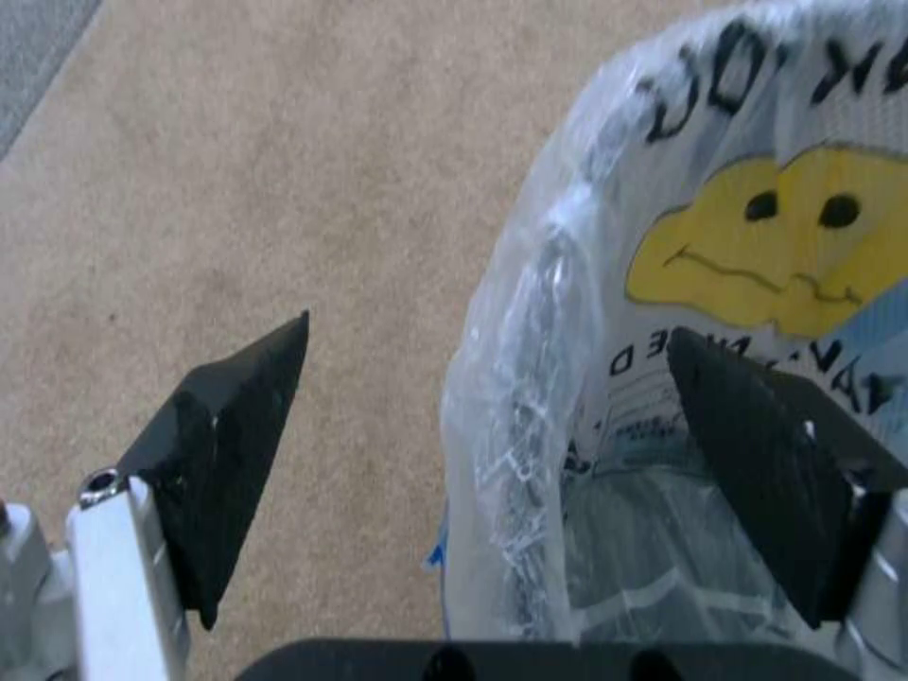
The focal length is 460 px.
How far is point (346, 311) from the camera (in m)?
0.407
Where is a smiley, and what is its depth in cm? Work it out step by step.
Location: (790, 247)
Edge pixels: (767, 158), (767, 323)
Span in pixels = 323 - 158 = 165 px
True span ≈ 6.4 cm
Depth = focal length · true span / span in pixels = 460 · 6.4 / 165 = 17.8 cm
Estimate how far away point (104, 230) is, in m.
0.443
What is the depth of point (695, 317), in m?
0.210
